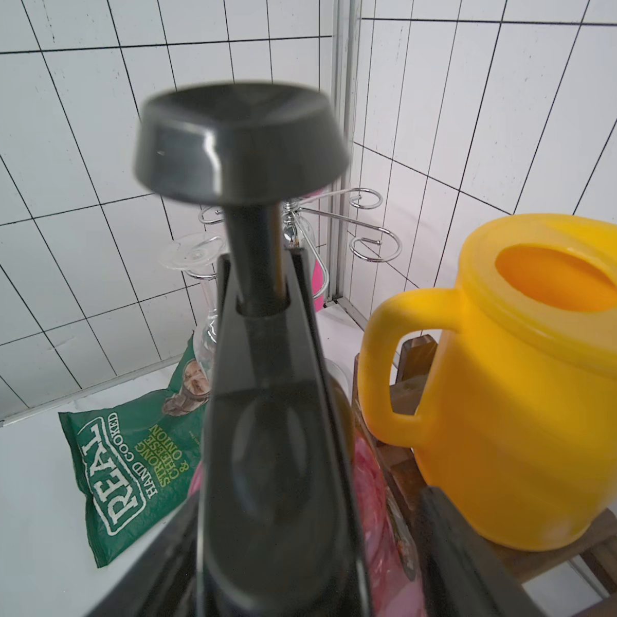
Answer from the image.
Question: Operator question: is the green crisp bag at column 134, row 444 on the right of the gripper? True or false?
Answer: false

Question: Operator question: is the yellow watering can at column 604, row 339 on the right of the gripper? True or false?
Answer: true

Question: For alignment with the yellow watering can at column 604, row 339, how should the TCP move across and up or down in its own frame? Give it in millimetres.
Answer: right: 83 mm; up: 35 mm

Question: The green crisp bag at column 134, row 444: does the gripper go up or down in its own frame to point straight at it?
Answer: down

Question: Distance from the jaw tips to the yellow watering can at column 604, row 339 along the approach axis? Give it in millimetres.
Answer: 24 mm

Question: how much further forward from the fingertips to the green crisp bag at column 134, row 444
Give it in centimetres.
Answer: 26.0 cm

